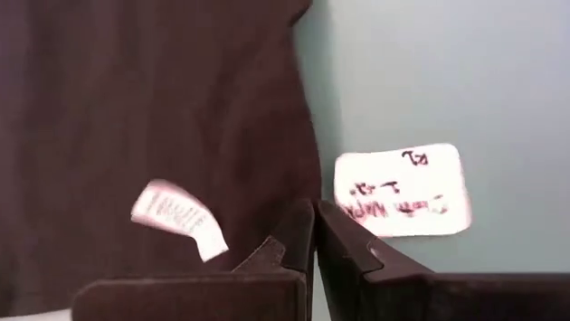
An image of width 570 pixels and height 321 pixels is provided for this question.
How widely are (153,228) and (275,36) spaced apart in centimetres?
11.6

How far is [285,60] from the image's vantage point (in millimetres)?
138

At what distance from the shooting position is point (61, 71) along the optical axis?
18.3 cm

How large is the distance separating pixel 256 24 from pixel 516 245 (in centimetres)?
14.3

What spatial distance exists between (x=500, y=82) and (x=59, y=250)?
237mm

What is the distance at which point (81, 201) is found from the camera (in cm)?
16.9

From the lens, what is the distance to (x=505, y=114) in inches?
4.30

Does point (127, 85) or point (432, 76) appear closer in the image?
point (432, 76)

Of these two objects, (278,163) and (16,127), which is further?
(16,127)

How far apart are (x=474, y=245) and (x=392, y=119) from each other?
0.188ft

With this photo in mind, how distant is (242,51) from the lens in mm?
145

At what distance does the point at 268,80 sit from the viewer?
0.459ft

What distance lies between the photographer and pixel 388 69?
124 mm

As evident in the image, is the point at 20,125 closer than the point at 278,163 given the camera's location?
No

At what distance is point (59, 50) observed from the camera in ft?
0.605

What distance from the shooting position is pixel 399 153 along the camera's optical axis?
119mm

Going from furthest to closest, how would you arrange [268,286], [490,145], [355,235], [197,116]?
[197,116] > [490,145] > [355,235] > [268,286]

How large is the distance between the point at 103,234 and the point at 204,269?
0.066 m

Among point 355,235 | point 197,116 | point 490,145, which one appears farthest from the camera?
point 197,116

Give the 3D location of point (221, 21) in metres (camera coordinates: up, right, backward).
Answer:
(0.071, -0.033, -0.149)

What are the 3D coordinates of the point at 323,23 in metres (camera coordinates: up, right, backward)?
(0.063, 0.018, -0.135)

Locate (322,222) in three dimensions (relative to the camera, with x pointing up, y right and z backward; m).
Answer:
(-0.018, 0.011, -0.086)

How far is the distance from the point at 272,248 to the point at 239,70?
10.3cm
